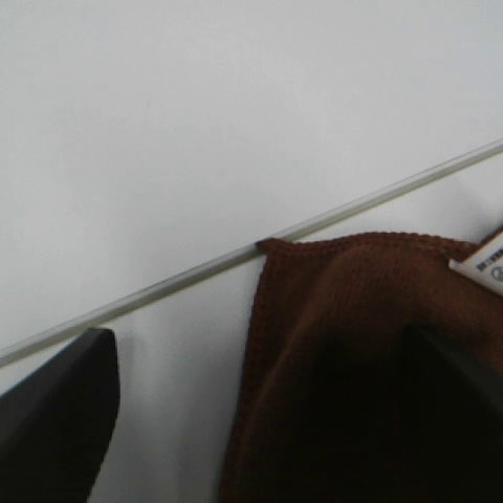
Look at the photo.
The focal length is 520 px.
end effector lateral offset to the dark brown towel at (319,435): right by 0.014 m
